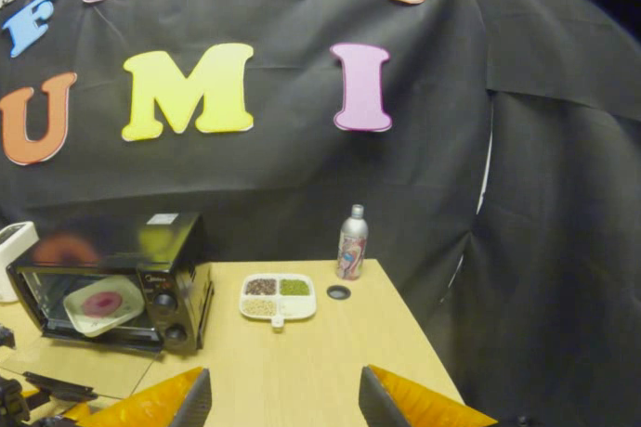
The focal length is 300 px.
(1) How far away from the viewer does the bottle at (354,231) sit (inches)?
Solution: 25.2
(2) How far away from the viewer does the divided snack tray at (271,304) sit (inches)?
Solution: 23.3
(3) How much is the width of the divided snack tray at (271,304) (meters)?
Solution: 0.156
